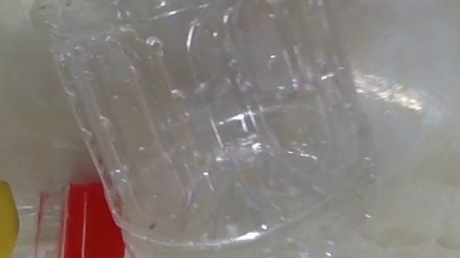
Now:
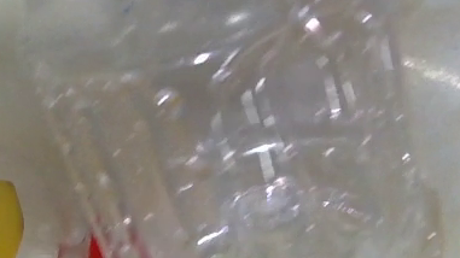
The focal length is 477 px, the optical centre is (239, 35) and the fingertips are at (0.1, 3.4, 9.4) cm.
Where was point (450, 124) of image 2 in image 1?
[384, 102]
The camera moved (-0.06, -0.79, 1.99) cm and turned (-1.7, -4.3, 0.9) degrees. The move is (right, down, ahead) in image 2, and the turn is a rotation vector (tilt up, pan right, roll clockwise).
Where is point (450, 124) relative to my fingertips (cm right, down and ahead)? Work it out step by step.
Same point in image 1: (384, 102)
Lens distortion: small
Without the rotation = (384, 102) rotated by (1.7, 4.3, -0.9) degrees = (424, 87)
Shift in y = 87 − 124 = -37 px
Pixels from centre = 87 − 35 = 52 px
Depth = (focal length × move down − pixels from centre × move ahead) ÷ shift = (477 × (-0.79) − 52 × 1.99) ÷ (-37) = (-376.83 − 103.48) ÷ (-37) = -480.31 ÷ (-37) = 13.0 cm
Right of the camera = (x − centre x) × depth ÷ focal length = (450 − 239) × 13.0 ÷ 477 = 5.8 cm
Down from the camera = (y − centre y) × depth ÷ focal length = (124 − 35) × 13.0 ÷ 477 = 2.4 cm
From the fingertips = (right, down, depth) − fingertips = (5.8, 2.4, 13.0) − (0.1, 3.4, 9.4) = (5.7, -1.0, 3.6) cm
Would the fingertips close on that exact spot? no
